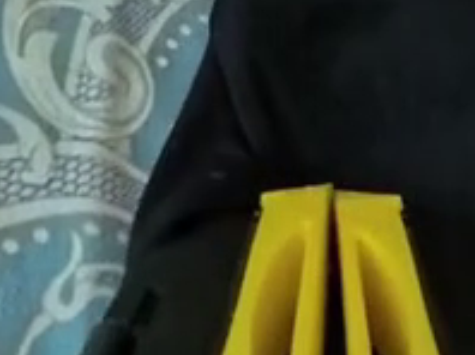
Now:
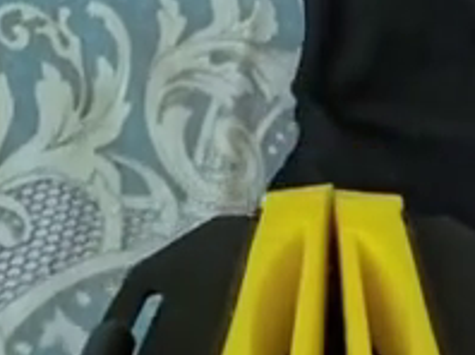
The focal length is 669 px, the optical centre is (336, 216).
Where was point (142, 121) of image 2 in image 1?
[1, 56]
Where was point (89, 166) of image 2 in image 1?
out of view
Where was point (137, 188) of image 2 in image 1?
[2, 136]
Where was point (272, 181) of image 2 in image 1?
[160, 97]
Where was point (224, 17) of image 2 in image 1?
out of view
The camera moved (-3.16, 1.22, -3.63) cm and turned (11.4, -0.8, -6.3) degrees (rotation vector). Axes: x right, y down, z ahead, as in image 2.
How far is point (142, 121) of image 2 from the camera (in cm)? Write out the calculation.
Match in image 1: (1, 56)
Lens distortion: too large to triangulate
Depth by eye: about 25.3 cm
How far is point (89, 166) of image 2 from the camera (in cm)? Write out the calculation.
Match in image 1: out of view, so can't triangulate
Depth by eye: about 23.1 cm
